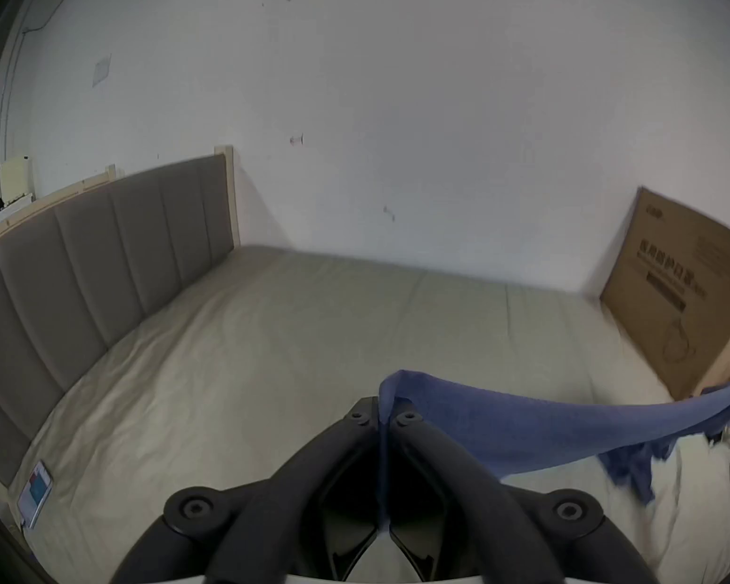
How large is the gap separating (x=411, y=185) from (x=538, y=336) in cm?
59.0

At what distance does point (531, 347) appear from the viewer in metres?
0.582

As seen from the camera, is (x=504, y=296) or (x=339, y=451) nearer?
(x=339, y=451)

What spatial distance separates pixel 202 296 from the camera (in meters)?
0.651

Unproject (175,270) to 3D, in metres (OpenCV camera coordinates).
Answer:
(-0.609, -0.064, 0.722)

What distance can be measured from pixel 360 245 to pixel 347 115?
0.439 meters

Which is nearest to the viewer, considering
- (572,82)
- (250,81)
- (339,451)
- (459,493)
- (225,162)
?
(459,493)

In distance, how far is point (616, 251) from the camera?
2.405 feet

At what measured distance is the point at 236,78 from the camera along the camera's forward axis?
66.1 cm

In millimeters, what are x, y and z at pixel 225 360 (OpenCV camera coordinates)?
(-280, 138, 480)

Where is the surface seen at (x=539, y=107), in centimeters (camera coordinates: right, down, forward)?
(52.5, -56.7, 57.0)

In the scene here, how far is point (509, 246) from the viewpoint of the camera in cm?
83.1

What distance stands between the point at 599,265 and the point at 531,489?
934 mm

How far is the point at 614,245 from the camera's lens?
2.377ft

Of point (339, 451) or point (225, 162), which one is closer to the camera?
point (339, 451)

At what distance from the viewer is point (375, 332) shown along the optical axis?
0.601m

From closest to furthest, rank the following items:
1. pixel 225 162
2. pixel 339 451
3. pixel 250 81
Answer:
1. pixel 339 451
2. pixel 250 81
3. pixel 225 162

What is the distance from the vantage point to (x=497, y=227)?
80.5cm

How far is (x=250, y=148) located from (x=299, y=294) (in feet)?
1.831

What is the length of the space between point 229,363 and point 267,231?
0.610m

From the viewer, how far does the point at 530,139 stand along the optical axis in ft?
2.074

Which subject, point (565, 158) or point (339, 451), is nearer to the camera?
point (339, 451)

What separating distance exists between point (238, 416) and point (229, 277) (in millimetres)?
482
